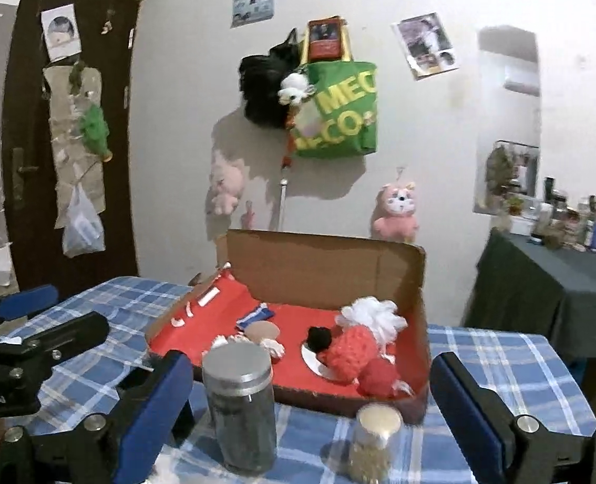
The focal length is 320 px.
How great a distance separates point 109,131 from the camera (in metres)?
1.447

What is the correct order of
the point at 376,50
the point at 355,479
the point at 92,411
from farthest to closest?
the point at 376,50 → the point at 92,411 → the point at 355,479

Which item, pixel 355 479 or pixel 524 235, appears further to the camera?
pixel 524 235

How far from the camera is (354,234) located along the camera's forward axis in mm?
1414

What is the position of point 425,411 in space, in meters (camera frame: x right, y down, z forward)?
(0.154, 0.202, 0.330)

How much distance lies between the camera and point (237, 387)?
0.722 feet

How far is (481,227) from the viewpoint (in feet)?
4.089

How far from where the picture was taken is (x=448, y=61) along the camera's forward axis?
1112 millimetres

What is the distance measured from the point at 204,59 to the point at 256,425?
1630 millimetres

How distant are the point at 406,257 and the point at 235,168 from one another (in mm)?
1088

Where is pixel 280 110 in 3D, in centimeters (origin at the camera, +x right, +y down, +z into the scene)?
(-6.9, -51.6, 119.6)

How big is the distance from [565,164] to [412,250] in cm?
119.1

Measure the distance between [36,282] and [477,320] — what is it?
1.944m

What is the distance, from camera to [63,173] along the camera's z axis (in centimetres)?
116.3

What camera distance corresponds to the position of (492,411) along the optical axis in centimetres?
6.8

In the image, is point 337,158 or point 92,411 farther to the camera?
point 337,158

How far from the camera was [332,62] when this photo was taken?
107.5cm

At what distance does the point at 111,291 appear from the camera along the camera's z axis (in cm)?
64.5

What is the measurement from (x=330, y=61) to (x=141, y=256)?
4.855 feet

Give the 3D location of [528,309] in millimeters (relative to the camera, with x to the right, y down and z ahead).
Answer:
(685, 189, 773)

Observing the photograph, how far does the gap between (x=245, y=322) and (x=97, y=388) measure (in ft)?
0.855

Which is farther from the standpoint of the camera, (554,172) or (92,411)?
(554,172)

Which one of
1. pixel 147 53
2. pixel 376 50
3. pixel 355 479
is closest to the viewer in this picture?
pixel 355 479
